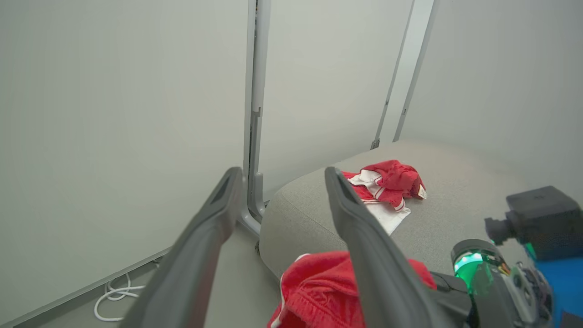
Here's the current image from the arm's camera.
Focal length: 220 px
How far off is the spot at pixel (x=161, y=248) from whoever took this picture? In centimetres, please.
Looks like 68.3 centimetres.
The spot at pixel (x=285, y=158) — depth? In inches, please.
Roughly 38.3 inches.
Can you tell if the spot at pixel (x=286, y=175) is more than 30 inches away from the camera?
yes
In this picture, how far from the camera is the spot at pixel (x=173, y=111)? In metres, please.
Roughly 0.574 metres from the viewpoint.
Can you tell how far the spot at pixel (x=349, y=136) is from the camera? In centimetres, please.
Its depth is about 131.9 centimetres.
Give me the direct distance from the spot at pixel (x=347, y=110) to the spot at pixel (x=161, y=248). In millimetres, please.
I get 1021 millimetres.
